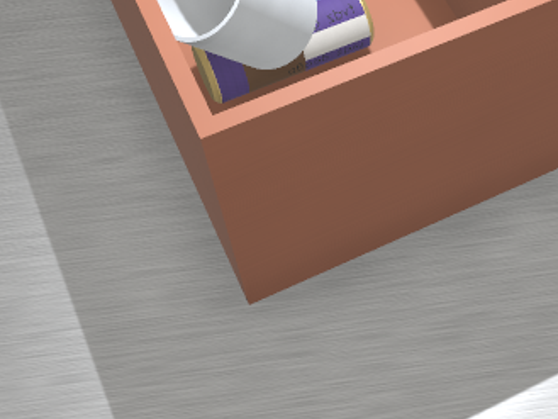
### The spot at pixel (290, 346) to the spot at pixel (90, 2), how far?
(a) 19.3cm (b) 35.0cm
b

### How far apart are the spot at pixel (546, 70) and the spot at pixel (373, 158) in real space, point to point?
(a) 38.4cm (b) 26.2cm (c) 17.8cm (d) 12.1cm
d

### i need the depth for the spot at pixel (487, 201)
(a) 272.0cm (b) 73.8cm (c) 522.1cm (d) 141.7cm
b

